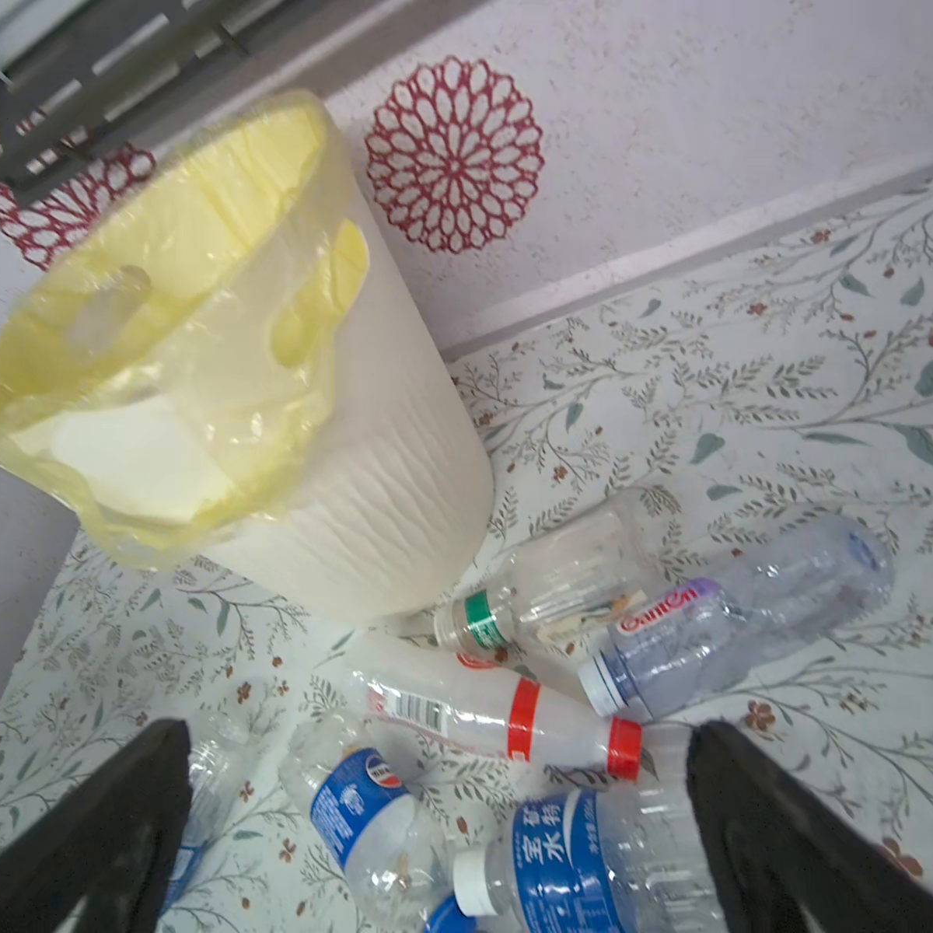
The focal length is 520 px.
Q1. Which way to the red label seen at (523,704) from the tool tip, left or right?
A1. Going by the photo, right.

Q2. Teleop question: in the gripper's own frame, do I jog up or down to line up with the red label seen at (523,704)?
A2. Move down.

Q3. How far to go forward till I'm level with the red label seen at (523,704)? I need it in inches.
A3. Roughly 6.4 in ahead of the tips.

